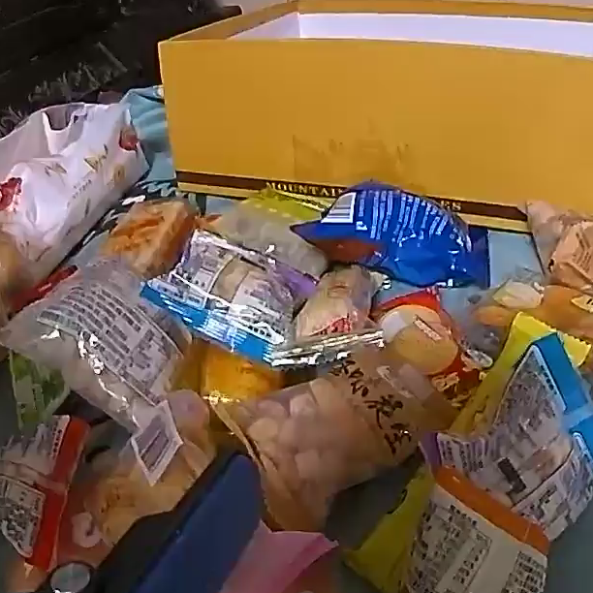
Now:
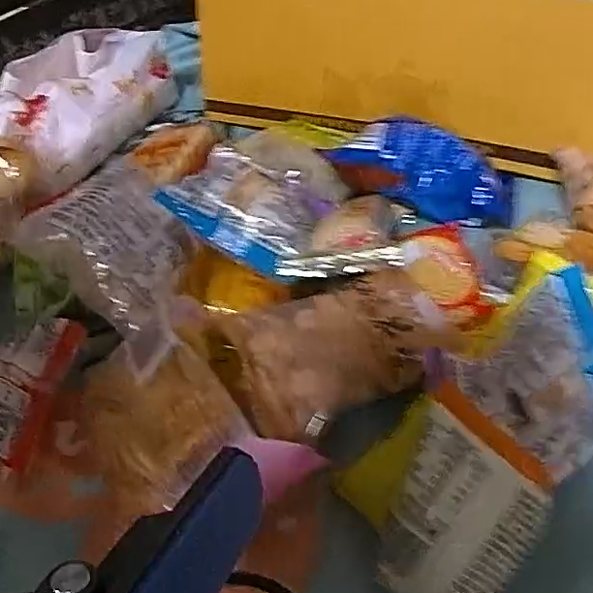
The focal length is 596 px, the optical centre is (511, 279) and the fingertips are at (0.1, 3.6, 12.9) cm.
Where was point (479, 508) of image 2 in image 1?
[485, 577]
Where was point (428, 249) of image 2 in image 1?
[410, 318]
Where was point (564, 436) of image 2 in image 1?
[555, 496]
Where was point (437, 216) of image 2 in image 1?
[415, 281]
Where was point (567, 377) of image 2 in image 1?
[554, 443]
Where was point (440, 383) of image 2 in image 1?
[438, 466]
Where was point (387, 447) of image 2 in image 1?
[392, 522]
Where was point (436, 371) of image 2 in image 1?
[433, 455]
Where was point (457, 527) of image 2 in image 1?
out of view
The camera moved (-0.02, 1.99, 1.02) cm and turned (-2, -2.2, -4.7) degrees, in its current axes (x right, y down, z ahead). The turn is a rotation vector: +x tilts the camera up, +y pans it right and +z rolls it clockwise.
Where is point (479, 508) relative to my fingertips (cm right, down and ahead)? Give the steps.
Same point in image 1: (485, 577)
Lens distortion: too large to triangulate
Estimated depth ≈ 16.0 cm
Right of the camera ≈ -0.9 cm
Down from the camera ≈ 6.5 cm
From the fingertips = (right, down, depth) - fingertips = (-0.9, 6.5, 16.0) - (0.1, 3.6, 12.9) = (-1.0, 2.9, 3.1) cm
Is that point where the fingertips would close? no
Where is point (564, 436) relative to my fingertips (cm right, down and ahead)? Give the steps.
Same point in image 1: (555, 496)
Lens distortion: too large to triangulate
Estimated depth ≈ 19.7 cm
Right of the camera = (x - centre x) * depth / focal length = (564 - 511) * 19.7 / 596 = 1.8 cm
Down from the camera = (y - centre y) * depth / focal length = (436 - 279) * 19.7 / 596 = 5.2 cm
From the fingertips = (right, down, depth) - fingertips = (1.8, 5.2, 19.7) - (0.1, 3.6, 12.9) = (1.7, 1.6, 6.8) cm
Is that point where the fingertips would close? no
